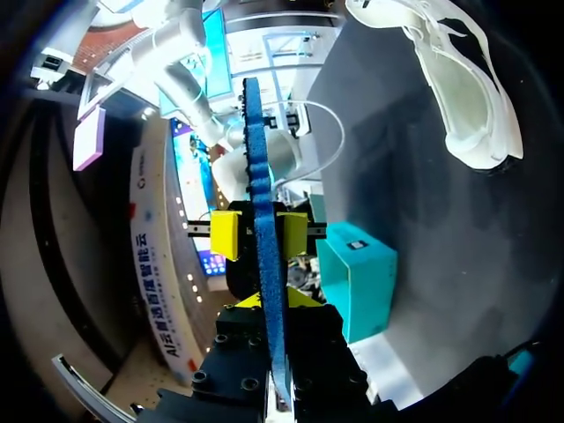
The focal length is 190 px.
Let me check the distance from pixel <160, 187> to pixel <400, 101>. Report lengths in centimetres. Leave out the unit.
549.7
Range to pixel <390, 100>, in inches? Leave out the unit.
11.3
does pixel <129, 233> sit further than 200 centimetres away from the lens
Yes
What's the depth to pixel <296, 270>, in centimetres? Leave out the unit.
286.6
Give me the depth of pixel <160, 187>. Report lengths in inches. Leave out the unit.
173.1
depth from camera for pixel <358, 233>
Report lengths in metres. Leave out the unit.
0.581
